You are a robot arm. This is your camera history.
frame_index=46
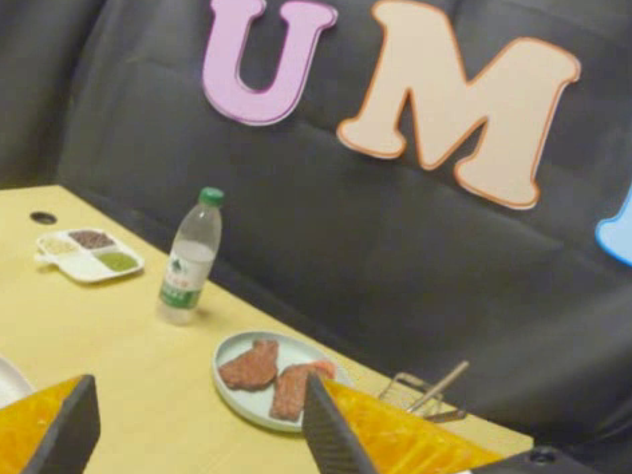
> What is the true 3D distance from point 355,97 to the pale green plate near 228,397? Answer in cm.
56.3 centimetres.
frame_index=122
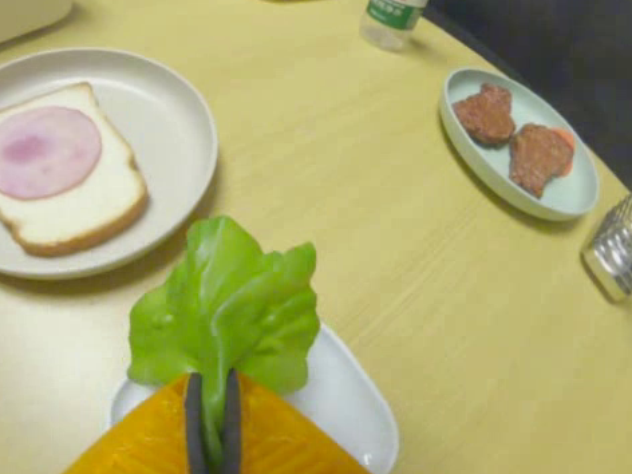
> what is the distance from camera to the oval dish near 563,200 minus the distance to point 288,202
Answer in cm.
9.6 centimetres.
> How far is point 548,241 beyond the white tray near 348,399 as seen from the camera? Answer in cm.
13.9 centimetres.
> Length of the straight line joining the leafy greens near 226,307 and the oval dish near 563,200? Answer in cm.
38.9 centimetres.
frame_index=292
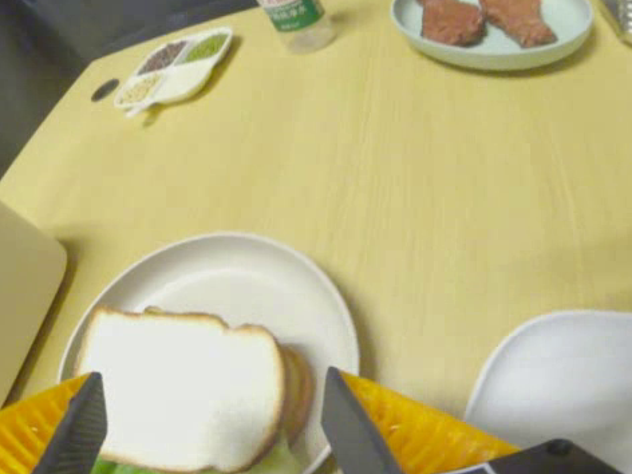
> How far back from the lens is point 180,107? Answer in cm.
46.1 centimetres.
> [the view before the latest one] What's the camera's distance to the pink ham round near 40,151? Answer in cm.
23.0 centimetres.
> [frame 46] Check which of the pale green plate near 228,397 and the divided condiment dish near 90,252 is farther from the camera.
The divided condiment dish.
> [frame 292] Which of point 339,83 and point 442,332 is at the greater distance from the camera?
Point 339,83.
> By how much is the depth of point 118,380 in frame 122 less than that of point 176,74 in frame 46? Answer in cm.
63.3 centimetres.
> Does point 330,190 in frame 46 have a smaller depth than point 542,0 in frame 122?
No.
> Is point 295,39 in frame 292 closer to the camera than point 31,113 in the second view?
No.
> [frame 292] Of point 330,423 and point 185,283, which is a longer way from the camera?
Point 185,283.
